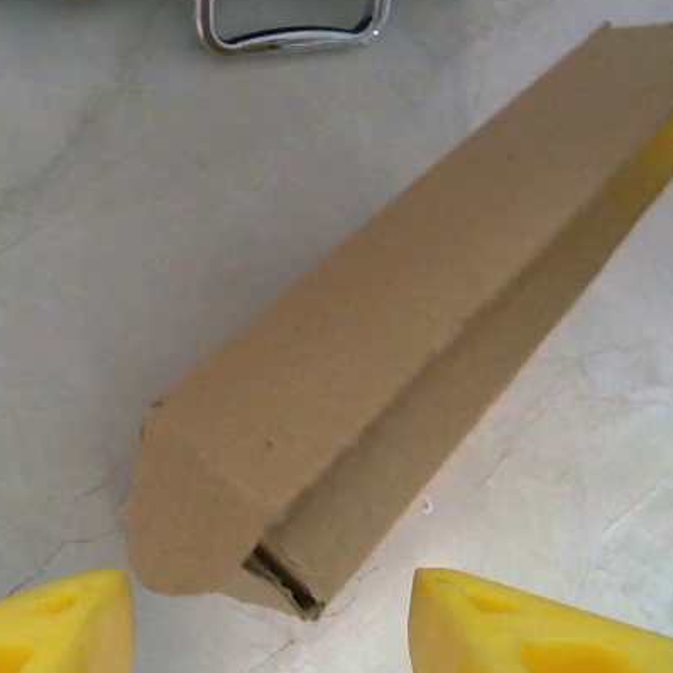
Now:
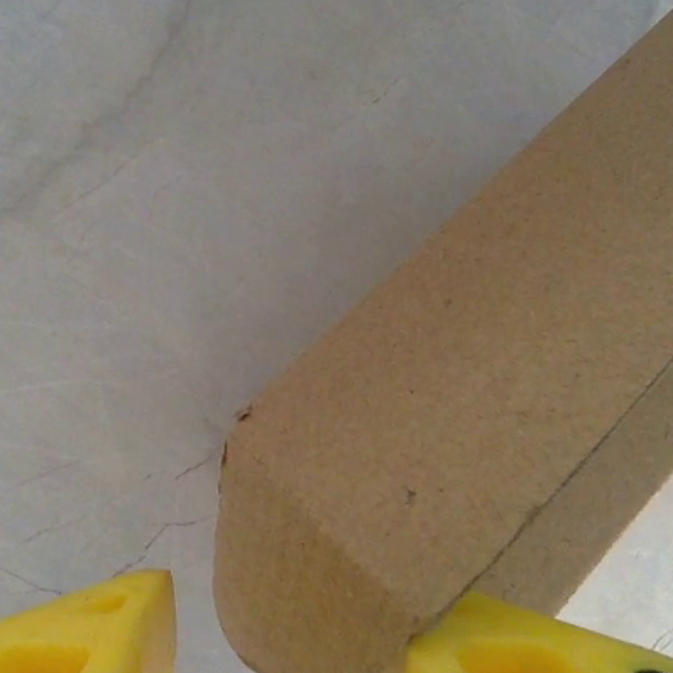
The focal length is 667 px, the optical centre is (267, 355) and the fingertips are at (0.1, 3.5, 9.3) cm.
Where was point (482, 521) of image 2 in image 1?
[312, 457]
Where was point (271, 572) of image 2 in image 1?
[173, 511]
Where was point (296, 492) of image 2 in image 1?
[194, 448]
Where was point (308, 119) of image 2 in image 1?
[198, 199]
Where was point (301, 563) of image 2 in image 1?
[195, 496]
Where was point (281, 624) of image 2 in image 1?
[179, 548]
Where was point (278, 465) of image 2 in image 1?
[181, 433]
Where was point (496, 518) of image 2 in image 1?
[320, 454]
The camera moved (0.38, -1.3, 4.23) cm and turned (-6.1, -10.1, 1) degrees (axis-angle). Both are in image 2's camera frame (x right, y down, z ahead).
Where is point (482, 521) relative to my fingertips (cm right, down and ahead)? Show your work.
Match in image 1: (312, 457)
Lens distortion: small
With the camera's turn undone = (312, 457) rotated by (6.1, 10.1, -1) degrees = (433, 385)
Disparity in y = 385 − 521 = -136 px
Pixels from centre = 385 − 355 = 30 px
Depth = (focal length × move down − pixels from centre × move ahead) / disparity = (667 × (-1.3) − 30 × 4.23) / (-136) = (-867.1 − 126.9) / (-136) = -994 / (-136) = 7.3 cm
Right of the camera = (x − centre x) × depth / focal length = (482 − 267) × 7.3 / 667 = 2.4 cm
Down from the camera = (y − centre y) × depth / focal length = (521 − 355) × 7.3 / 667 = 1.8 cm
From the fingertips = (right, down, depth) − fingertips = (2.4, 1.8, 7.3) − (0.1, 3.5, 9.3) = (2.3, -1.7, -2.0) cm
Is that point where the fingertips would close? no
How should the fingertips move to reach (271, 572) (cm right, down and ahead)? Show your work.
Match in image 1: (173, 511)
Lens distortion: small
With the camera's turn undone = (173, 511) rotated by (6.1, 10.1, -1) degrees = (294, 437)
Disparity in y = 437 − 572 = -135 px
Pixels from centre = 437 − 355 = 82 px
Depth = (focal length × move down − pixels from centre × move ahead) / disparity = (667 × (-1.3) − 82 × 4.23) / (-135) = (-867.1 − 346.86) / (-135) = -1213.96 / (-135) = 9.0 cm
Right of the camera = (x − centre x) × depth / focal length = (271 − 267) × 9.0 / 667 = 0.1 cm
Down from the camera = (y − centre y) × depth / focal length = (572 − 355) × 9.0 / 667 = 2.9 cm
From the fingertips = (right, down, depth) − fingertips = (0.1, 2.9, 9.0) − (0.1, 3.5, 9.3) = (0.0, -0.6, -0.3) cm
Is that point where the fingertips would close? yes
